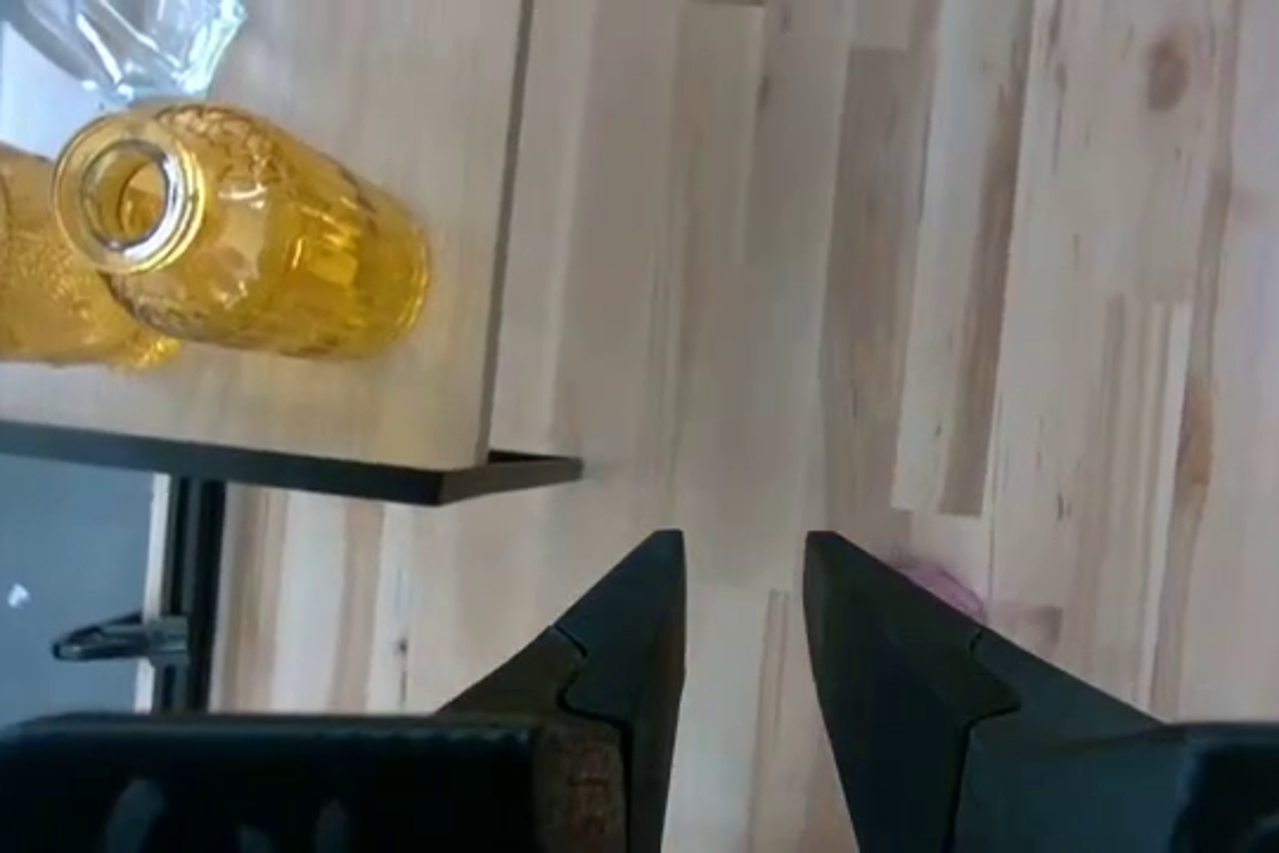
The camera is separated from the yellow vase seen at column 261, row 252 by 7.3in.
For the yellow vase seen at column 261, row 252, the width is 2.3in.
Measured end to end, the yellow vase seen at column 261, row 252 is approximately 3.9in.
